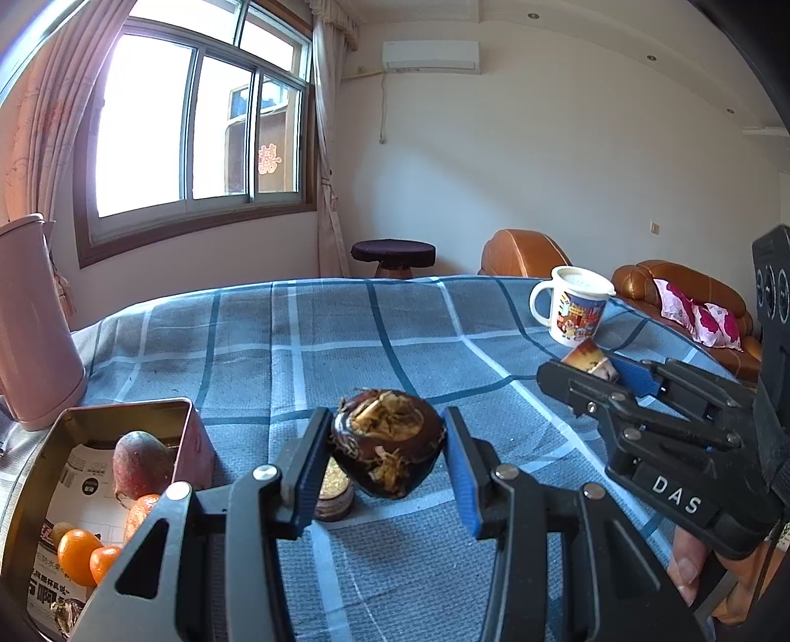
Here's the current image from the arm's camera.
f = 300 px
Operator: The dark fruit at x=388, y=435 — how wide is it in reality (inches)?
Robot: About 1.5 inches.
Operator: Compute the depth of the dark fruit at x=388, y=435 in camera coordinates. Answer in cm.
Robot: About 9.9 centimetres.
